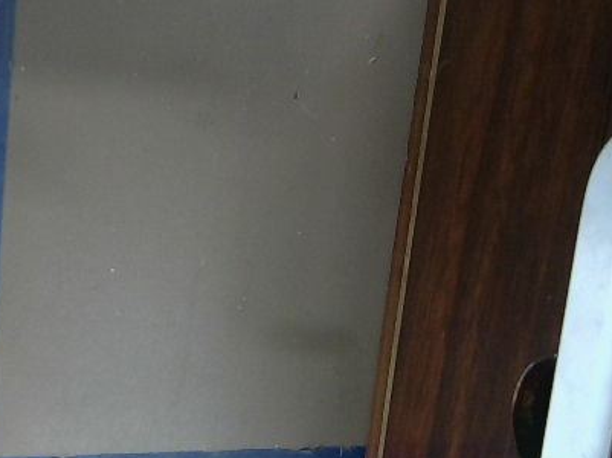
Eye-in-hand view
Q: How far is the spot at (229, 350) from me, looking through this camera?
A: Approx. 287 mm.
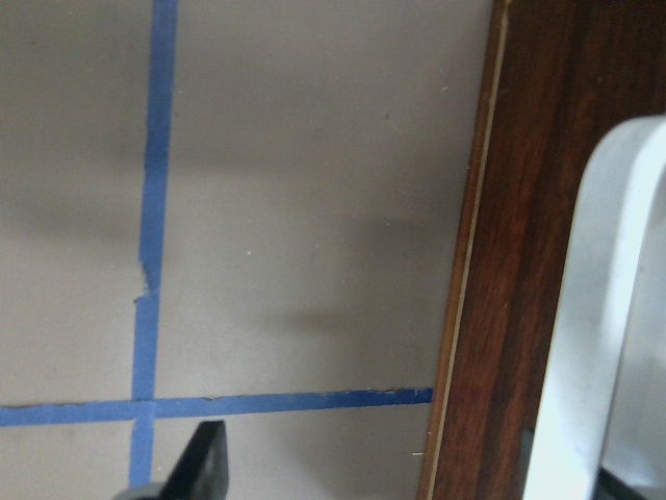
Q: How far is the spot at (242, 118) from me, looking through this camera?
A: Approx. 220 mm.
